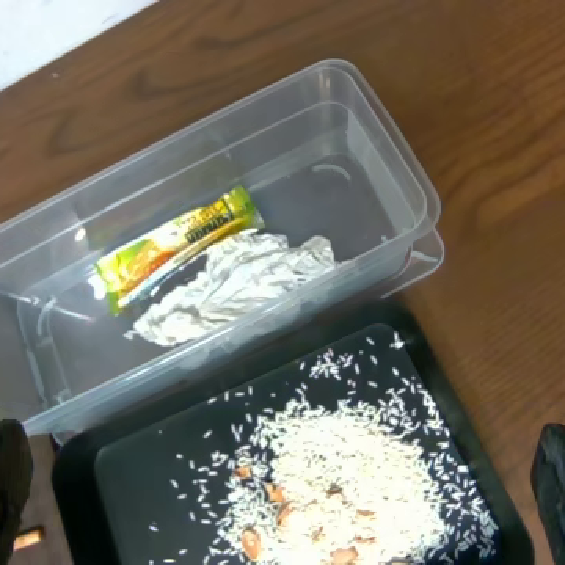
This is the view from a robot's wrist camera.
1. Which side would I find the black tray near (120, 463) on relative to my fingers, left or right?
Left.
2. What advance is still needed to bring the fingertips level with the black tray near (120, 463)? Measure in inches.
8.4in.
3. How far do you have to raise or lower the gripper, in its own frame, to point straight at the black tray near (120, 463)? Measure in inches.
Down: 8.2in.
